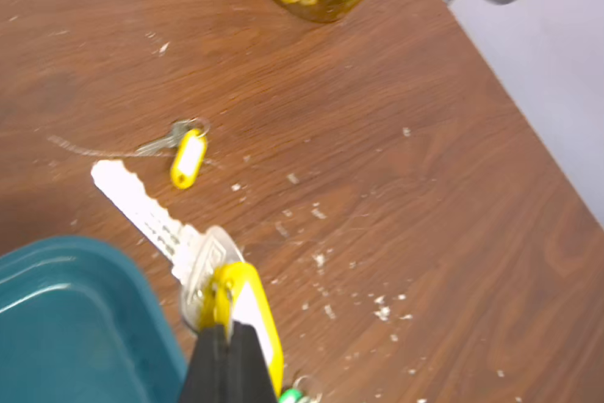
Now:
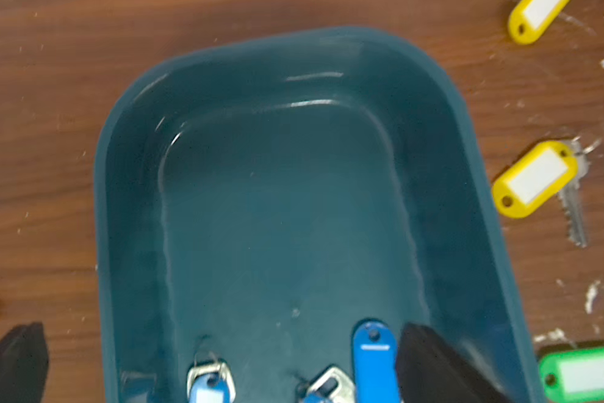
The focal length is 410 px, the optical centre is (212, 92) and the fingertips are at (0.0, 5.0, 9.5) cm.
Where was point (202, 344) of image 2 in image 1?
out of view
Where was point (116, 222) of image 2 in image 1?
out of view
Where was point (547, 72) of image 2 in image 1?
[204, 204]
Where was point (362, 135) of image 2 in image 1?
[81, 310]
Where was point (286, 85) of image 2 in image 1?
out of view
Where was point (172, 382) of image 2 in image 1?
out of view
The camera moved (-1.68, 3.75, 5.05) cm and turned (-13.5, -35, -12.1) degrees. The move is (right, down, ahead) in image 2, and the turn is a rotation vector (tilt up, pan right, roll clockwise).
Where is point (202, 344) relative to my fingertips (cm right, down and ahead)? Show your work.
In image 1: out of view, so can't triangulate
Depth by eye ≈ 22.3 cm
Right of the camera ≈ -0.6 cm
Down from the camera ≈ 12.7 cm
From the fingertips = (right, down, depth) - fingertips = (-0.6, 12.7, 22.3) - (0.0, 5.0, 9.5) = (-0.6, 7.7, 12.8) cm
Between the fingers? no
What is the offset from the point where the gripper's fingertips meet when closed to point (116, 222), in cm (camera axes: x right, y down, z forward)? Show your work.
In image 1: out of view, so can't triangulate
Depth by eye ≈ 19.2 cm
Right of the camera ≈ -4.5 cm
Down from the camera ≈ 5.7 cm
From the fingertips = (right, down, depth) - fingertips = (-4.5, 5.7, 19.2) - (0.0, 5.0, 9.5) = (-4.5, 0.7, 9.7) cm
Between the fingers? no
